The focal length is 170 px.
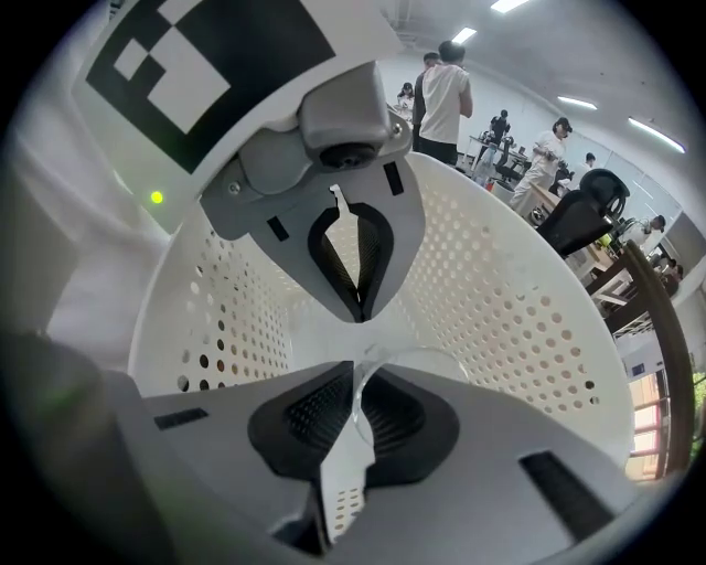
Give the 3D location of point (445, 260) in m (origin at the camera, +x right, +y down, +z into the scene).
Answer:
(0.118, -0.025, 0.207)

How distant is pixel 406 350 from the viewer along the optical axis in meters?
0.265

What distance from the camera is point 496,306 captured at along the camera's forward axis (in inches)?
5.75

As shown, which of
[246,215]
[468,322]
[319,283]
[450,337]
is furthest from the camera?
[450,337]

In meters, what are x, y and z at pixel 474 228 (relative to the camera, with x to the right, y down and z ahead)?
(0.125, -0.054, 0.152)

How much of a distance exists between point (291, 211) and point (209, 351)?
12.5cm

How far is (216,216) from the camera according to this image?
0.079 meters

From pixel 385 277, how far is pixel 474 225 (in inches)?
4.97

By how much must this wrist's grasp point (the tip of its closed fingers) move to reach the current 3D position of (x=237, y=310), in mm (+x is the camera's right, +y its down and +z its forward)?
(-122, -20, 51)

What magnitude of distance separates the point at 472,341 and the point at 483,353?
21mm

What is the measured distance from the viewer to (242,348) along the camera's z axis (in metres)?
0.143

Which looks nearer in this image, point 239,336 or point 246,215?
point 246,215

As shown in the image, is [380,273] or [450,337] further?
[450,337]

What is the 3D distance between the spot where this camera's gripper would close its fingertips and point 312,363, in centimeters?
18.4

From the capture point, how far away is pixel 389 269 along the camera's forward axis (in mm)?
108

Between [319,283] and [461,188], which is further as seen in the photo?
[461,188]

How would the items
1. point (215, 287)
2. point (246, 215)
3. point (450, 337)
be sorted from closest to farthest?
point (246, 215) → point (215, 287) → point (450, 337)

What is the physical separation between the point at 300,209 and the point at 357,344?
0.243 metres

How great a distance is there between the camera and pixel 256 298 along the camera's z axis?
0.680 ft

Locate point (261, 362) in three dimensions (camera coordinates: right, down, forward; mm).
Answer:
(-110, 96, 168)

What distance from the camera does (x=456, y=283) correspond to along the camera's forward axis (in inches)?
7.77

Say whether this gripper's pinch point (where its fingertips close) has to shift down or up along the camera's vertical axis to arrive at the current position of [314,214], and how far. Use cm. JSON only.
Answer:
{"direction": "up", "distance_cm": 9.0}

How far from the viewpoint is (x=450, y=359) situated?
0.754 feet

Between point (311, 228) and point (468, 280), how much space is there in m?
0.182

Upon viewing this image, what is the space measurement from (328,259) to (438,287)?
18.9 centimetres

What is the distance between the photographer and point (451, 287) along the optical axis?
0.678ft

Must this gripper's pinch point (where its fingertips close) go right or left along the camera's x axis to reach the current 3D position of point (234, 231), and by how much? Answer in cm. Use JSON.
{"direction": "left", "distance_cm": 6.7}
